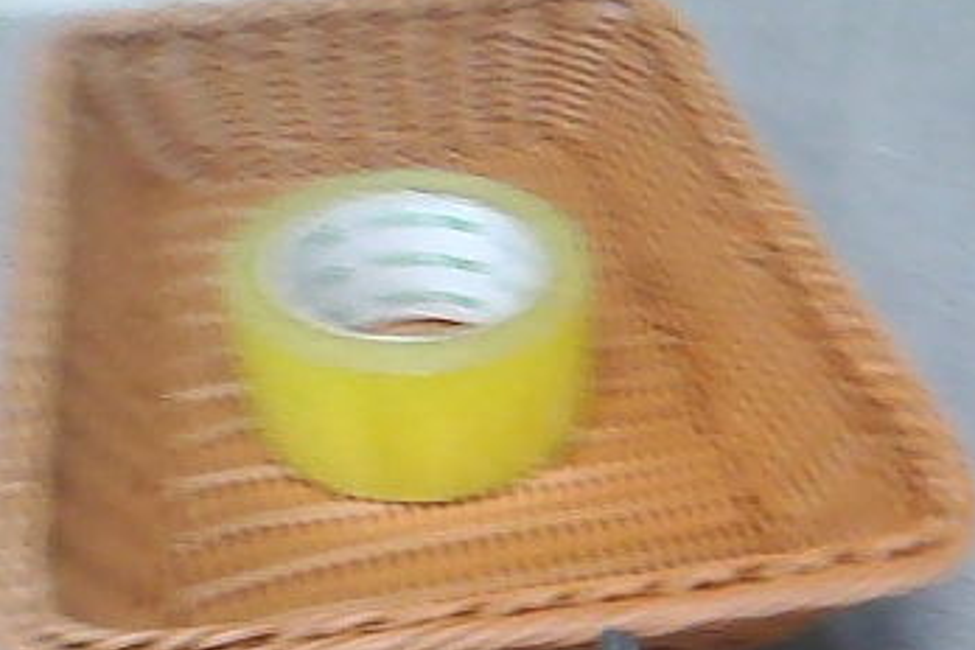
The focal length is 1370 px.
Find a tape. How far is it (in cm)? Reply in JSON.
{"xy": [416, 301], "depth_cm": 46.4}
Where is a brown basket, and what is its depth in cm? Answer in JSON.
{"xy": [763, 472], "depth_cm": 41.5}
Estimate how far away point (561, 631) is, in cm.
30.7
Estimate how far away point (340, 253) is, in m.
0.435
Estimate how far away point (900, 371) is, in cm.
37.7
